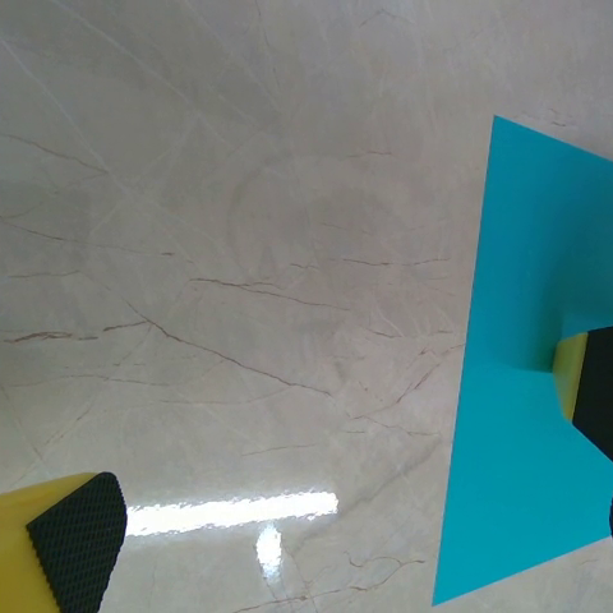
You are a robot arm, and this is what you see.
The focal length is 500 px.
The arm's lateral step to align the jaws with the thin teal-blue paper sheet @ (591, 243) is 10.4 centimetres to the right.
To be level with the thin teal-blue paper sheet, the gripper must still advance 14.7 centimetres.
